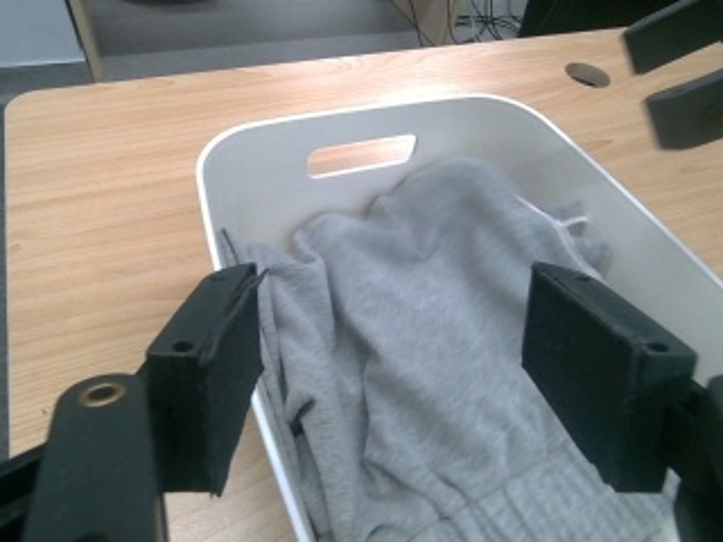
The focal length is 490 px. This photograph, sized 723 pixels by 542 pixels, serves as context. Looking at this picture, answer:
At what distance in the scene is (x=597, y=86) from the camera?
520 millimetres

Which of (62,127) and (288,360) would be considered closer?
(288,360)

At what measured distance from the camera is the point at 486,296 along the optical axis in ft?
0.875

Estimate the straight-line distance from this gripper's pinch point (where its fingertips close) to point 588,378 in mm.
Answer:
46

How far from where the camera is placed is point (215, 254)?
0.621 ft

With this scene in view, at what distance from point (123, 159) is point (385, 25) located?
5.593 ft

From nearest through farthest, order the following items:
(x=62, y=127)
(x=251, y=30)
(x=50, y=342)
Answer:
(x=50, y=342) → (x=62, y=127) → (x=251, y=30)

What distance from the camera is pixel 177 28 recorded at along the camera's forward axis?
1617 millimetres

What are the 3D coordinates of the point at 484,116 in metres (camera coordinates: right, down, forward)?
(0.074, -0.094, 0.299)

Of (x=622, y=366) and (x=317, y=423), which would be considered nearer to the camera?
(x=622, y=366)

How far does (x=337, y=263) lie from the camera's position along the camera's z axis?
0.871ft

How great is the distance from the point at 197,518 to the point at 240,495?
0.021 m

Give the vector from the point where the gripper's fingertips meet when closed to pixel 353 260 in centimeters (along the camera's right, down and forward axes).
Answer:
(-1.0, -1.3, 15.3)

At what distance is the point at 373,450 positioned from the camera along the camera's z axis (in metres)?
0.212

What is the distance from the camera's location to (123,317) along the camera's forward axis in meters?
0.274

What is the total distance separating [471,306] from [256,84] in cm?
29.5

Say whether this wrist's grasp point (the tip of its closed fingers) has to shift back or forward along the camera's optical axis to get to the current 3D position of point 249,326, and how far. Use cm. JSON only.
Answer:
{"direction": "back", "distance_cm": 2.2}

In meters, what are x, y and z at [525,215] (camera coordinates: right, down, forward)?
(0.090, -0.030, 0.273)

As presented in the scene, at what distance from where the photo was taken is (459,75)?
0.497 metres

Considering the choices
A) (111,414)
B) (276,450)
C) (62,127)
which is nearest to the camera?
(111,414)

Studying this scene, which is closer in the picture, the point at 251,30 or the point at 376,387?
the point at 376,387

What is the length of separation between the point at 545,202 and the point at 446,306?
9.4 centimetres

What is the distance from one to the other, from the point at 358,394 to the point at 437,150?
16.3 centimetres

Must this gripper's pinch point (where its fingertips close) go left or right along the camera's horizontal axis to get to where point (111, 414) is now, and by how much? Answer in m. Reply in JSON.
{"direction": "left", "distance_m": 0.037}

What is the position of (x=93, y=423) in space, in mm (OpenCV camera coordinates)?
(-33, 19, 59)

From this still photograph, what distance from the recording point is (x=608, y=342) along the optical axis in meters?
0.077

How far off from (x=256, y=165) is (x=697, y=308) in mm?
224
